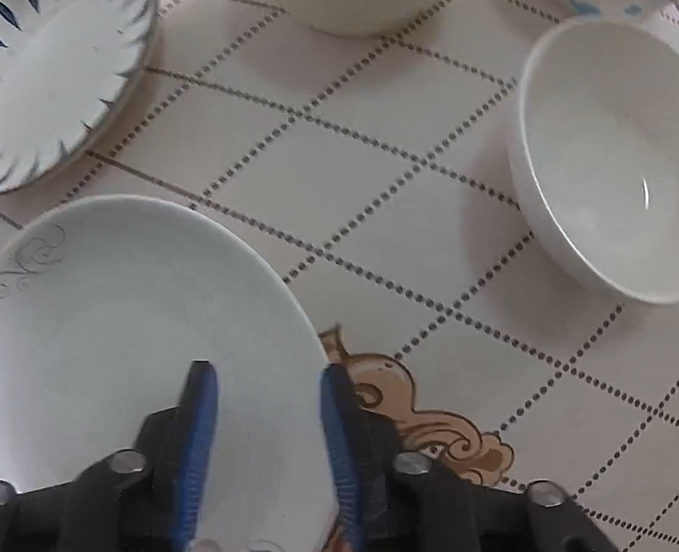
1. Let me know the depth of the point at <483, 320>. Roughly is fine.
about 8 in
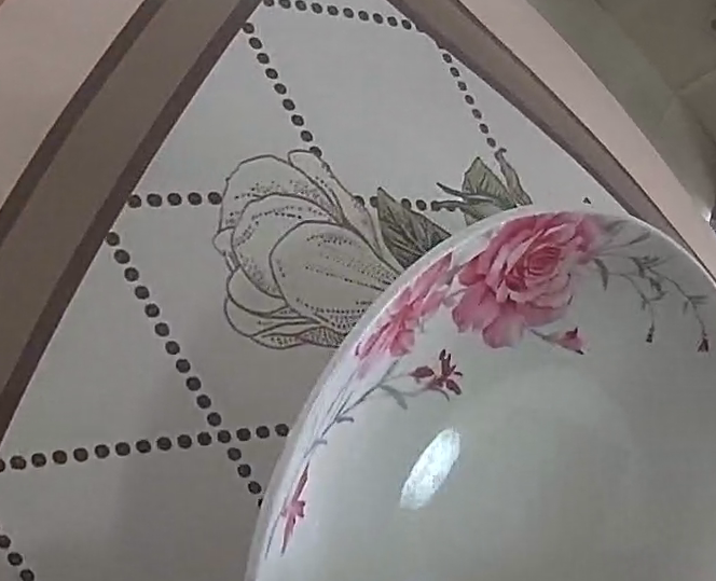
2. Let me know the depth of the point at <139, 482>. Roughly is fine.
about 5 in
